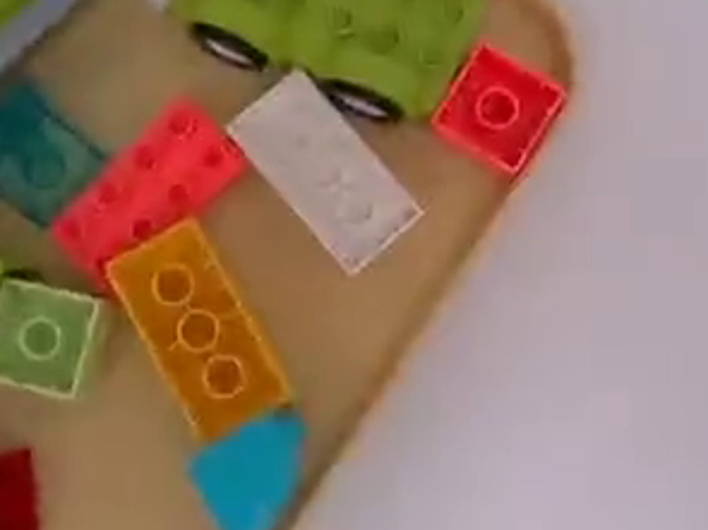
Question: For the log: distance between the spot at pixel 248,185 and the spot at pixel 325,185 (cm)? Leave out the unit.
Answer: 3

Question: Guess how far the spot at pixel 116,267 is from the lens. In cm, please. Leave out the unit.
Answer: 30

Question: At what distance from the camera does the spot at pixel 90,348 appear (cm)? Leave out the unit.
Answer: 30

Question: what depth is the spot at pixel 248,185 at
In cm, please. Leave out the unit.
Answer: 32

